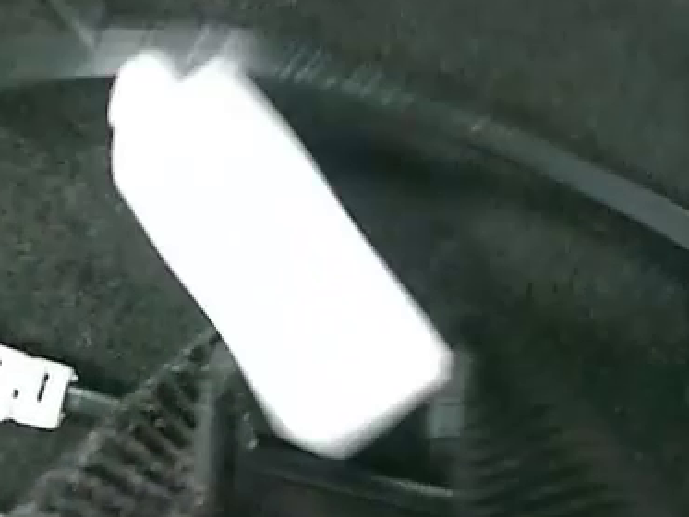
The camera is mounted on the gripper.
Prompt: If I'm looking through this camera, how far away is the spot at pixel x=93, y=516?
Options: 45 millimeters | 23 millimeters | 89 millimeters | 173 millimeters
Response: 89 millimeters

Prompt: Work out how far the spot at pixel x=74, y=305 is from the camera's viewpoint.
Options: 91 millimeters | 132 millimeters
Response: 132 millimeters

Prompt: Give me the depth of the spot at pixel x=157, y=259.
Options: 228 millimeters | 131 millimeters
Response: 131 millimeters

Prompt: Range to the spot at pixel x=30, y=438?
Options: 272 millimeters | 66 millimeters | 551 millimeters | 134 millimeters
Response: 134 millimeters

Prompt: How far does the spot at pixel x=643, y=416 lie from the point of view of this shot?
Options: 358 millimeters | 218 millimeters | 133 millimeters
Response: 133 millimeters

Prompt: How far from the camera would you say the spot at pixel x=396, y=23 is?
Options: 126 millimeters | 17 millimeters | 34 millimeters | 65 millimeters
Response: 126 millimeters

